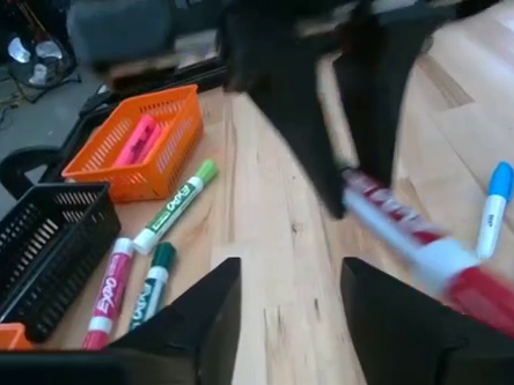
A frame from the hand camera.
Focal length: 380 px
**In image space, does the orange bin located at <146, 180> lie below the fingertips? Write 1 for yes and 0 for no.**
0.

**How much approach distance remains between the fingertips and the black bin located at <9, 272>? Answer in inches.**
9.0 inches.

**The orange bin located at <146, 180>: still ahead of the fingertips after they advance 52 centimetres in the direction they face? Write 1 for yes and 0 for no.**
0

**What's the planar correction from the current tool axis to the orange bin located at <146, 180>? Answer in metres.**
Left 0.126 metres / down 0.045 metres.

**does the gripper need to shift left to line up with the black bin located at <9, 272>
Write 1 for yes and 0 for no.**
1

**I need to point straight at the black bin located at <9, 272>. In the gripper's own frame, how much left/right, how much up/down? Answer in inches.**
Left 10.2 inches / down 5.0 inches.

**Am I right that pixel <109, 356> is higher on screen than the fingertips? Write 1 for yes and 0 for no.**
0.

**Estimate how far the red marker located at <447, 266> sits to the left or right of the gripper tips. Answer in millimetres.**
Right 41 millimetres.

